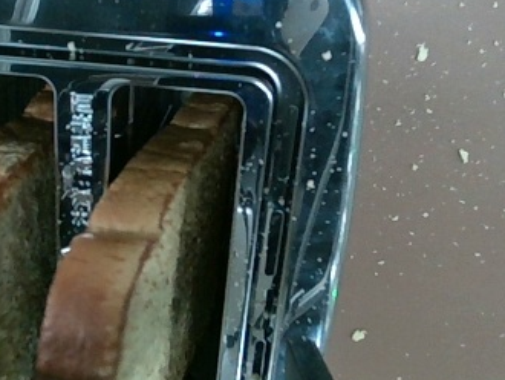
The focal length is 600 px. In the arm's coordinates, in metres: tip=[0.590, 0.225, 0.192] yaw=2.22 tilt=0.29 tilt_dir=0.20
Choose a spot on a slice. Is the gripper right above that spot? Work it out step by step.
Slice: pixel (130, 296)
Spot straight below the gripper: (134, 359)
Gap right in the image ≈ 0.004 m
Gap up in the image ≈ 0.031 m
Image right, in the arm's axes = (cos(yaw), sin(yaw)) = (cos(2.22), sin(2.22)) = (-0.605, 0.797)
Image up, in the arm's axes = (-sin(yaw), cos(yaw)) = (-0.797, -0.605)
Move = gap right * image right + gap up * image up = 0.004 * (-0.605, 0.797) + 0.031 * (-0.797, -0.605) = (-0.027, -0.016) m
Target = tip + move = (0.590, 0.225) + (-0.027, -0.016) = (0.563, 0.209) m
Distance to move = sqrt((-0.027)^2 + (-0.016)^2) = 0.031 m
Lined up (within 0.02 m)? 0.031 >= 0.02, so no
